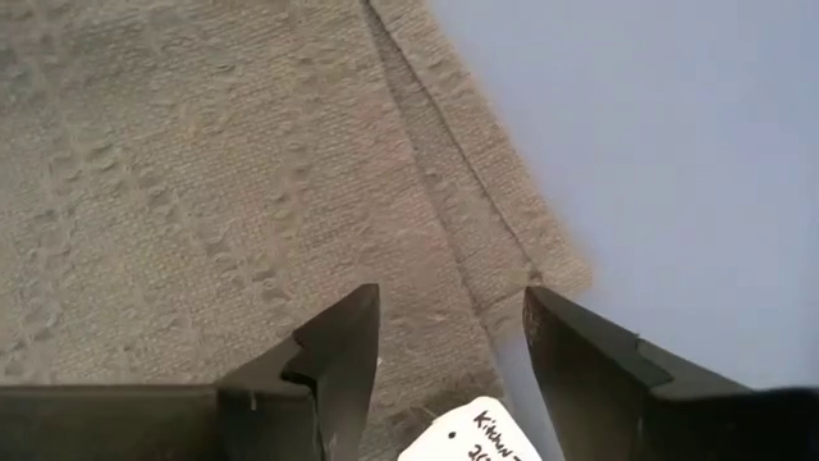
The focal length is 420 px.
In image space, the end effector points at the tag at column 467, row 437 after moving down.
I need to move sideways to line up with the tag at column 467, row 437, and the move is 0.5 cm to the right.
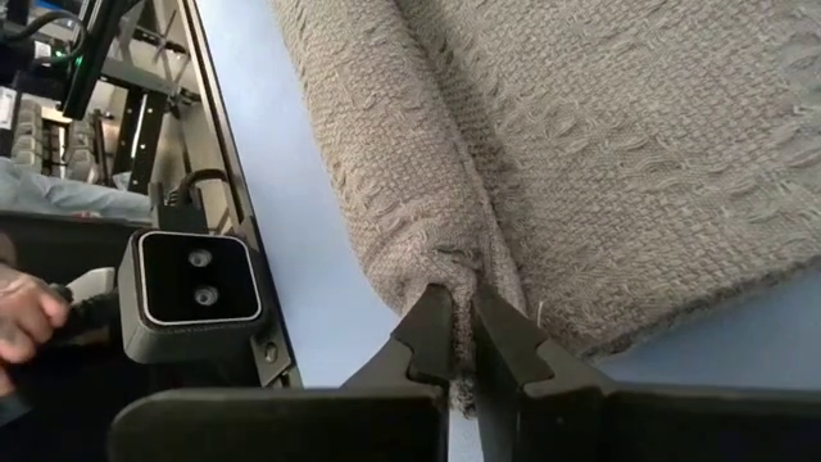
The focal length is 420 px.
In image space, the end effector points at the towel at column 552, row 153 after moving up.
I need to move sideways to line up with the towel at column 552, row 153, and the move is 3.1 cm to the right.
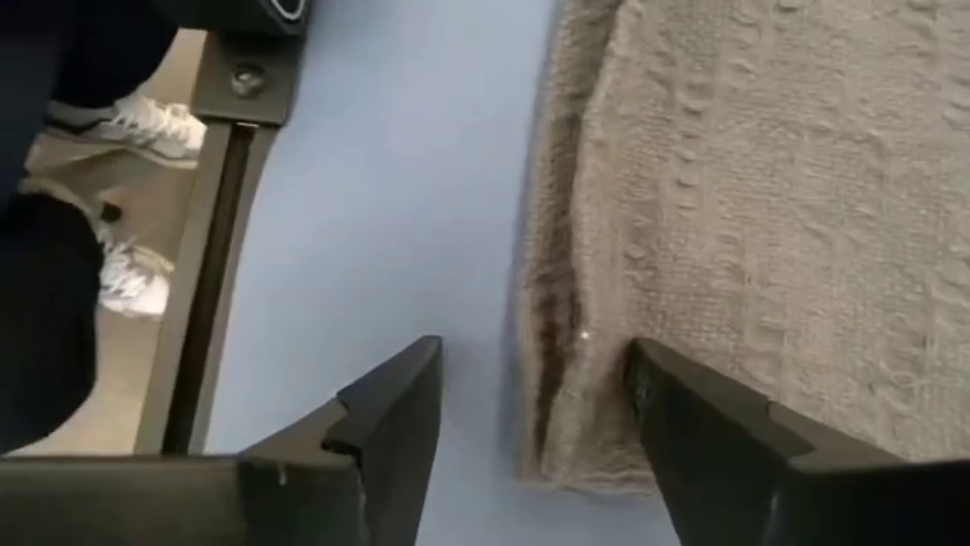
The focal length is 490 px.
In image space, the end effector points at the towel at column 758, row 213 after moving up.
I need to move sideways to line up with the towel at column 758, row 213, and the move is 5.8 cm to the right.
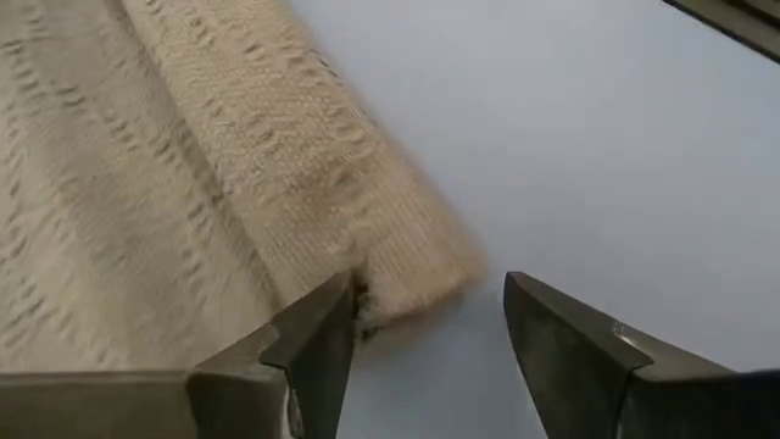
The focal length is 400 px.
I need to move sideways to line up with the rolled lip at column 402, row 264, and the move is 0.8 cm to the left.
